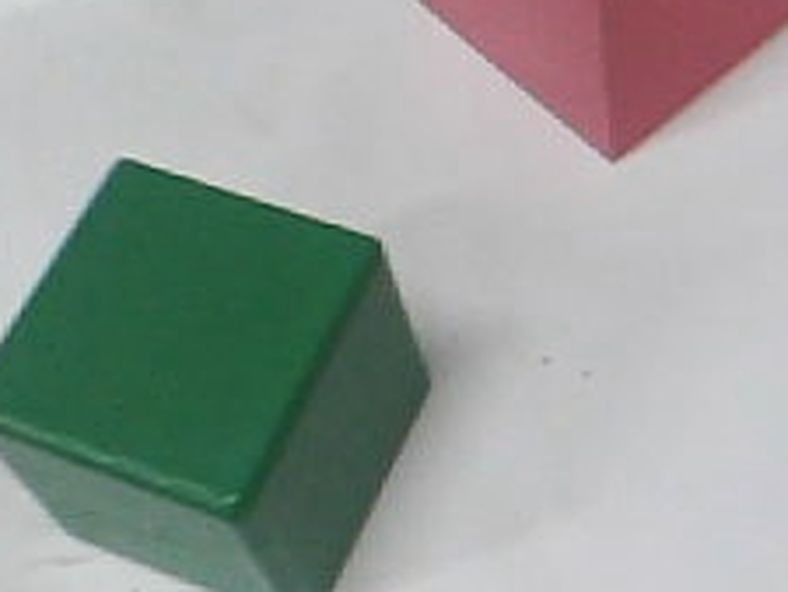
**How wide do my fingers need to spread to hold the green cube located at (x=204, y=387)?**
6.5 cm.

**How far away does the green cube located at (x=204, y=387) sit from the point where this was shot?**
25.2 cm.

